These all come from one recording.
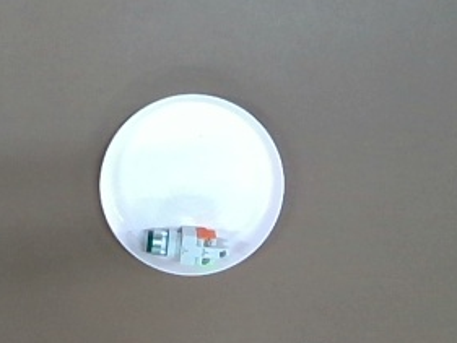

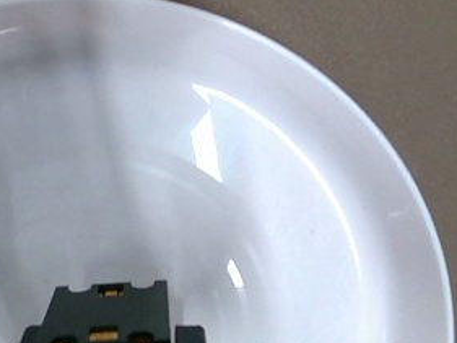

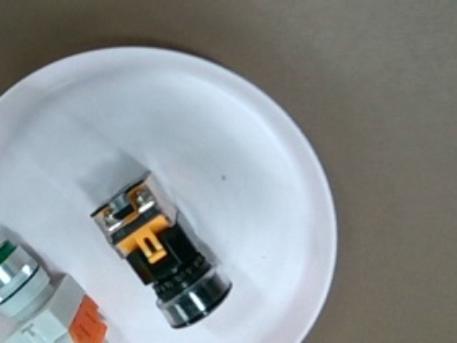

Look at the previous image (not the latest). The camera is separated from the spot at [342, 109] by 15.3 centimetres.
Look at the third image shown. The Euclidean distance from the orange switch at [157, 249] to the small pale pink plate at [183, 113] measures 6.4 centimetres.
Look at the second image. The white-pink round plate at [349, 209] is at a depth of 16.8 centimetres.
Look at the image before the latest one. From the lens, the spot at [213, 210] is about 16.7 centimetres away.
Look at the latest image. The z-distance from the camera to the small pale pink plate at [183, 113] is 29.1 centimetres.
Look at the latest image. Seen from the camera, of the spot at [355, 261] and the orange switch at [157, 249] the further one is the spot at [355, 261].
